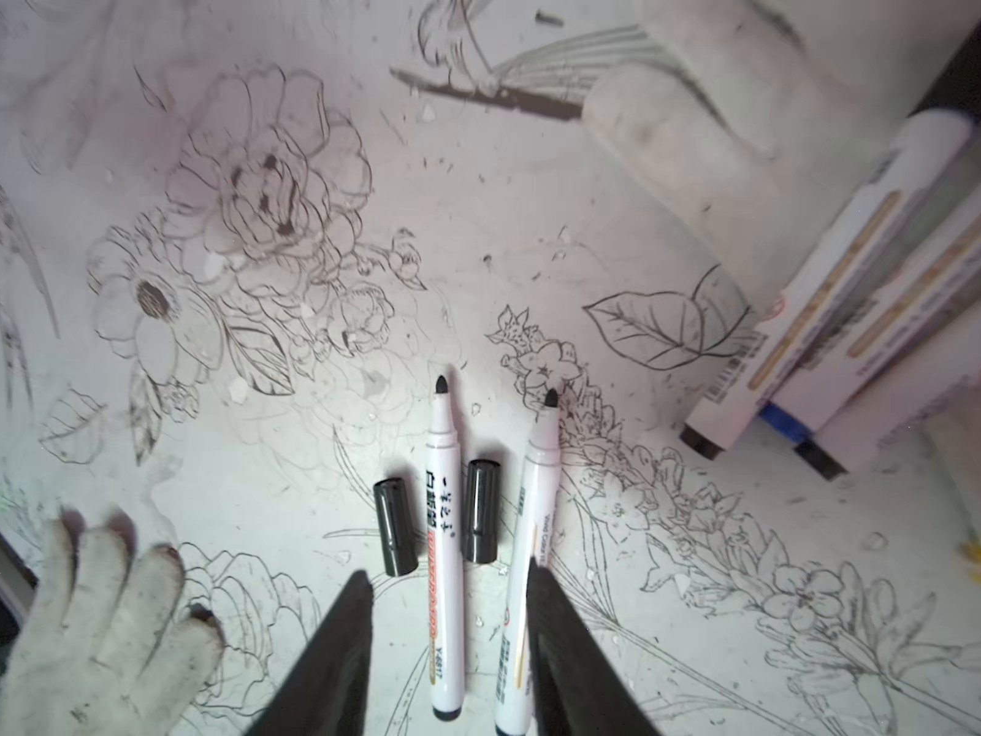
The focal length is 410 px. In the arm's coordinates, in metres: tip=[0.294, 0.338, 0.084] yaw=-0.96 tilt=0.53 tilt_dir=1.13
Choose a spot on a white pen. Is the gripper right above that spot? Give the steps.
White pen: at (541, 458)
Where the gripper would land: (496, 503)
Offset right in the image ≈ 0.017 m
Offset up in the image ≈ 0.017 m
Image right, in the arm's axes = (cos(yaw), sin(yaw)) = (cos(-0.96), sin(-0.96)) = (0.574, -0.819)
Image up, in the arm's axes = (-sin(yaw), cos(yaw)) = (0.819, 0.574)
Move = offset right × image right + offset up × image up = 0.017 × (0.574, -0.819) + 0.017 × (0.819, 0.574) = (0.024, -0.004) m
Target = tip + move = (0.294, 0.338) + (0.024, -0.004) = (0.318, 0.334) m
Distance to move = √(0.024² + (-0.004)²) = 0.024 m
Lined up (within 0.02 m)? 0.024 ≥ 0.02, so no
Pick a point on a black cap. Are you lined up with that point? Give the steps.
Black cap: at (390, 497)
Where the gripper would land: (496, 503)
Offset right in the image ≈ -0.042 m
Offset up in the image ≈ -0.001 m
Image right, in the arm's axes = (cos(yaw), sin(yaw)) = (cos(-0.96), sin(-0.96)) = (0.574, -0.819)
Image up, in the arm's axes = (-sin(yaw), cos(yaw)) = (0.819, 0.574)
Move = offset right × image right + offset up × image up = -0.042 × (0.574, -0.819) + (-0.001) × (0.819, 0.574) = (-0.025, 0.034) m
Target = tip + move = (0.294, 0.338) + (-0.025, 0.034) = (0.269, 0.372) m
Distance to move = √((-0.025)² + 0.034²) = 0.042 m
Lined up (within 0.02 m)? 0.042 ≥ 0.02, so no
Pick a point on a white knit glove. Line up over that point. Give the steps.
White knit glove: at (92, 678)
Where the gripper would land: (496, 503)
Offset right in the image ≈ -0.227 m
Offset up in the image ≈ -0.117 m
Image right, in the arm's axes = (cos(yaw), sin(yaw)) = (cos(-0.96), sin(-0.96)) = (0.574, -0.819)
Image up, in the arm's axes = (-sin(yaw), cos(yaw)) = (0.819, 0.574)
Move = offset right × image right + offset up × image up = -0.227 × (0.574, -0.819) + (-0.117) × (0.819, 0.574) = (-0.226, 0.119) m
Target = tip + move = (0.294, 0.338) + (-0.226, 0.119) = (0.068, 0.457) m
Distance to move = √((-0.226)² + 0.119²) = 0.255 m
Already lined up (within 0.02 m)? 0.255 ≥ 0.02, so no
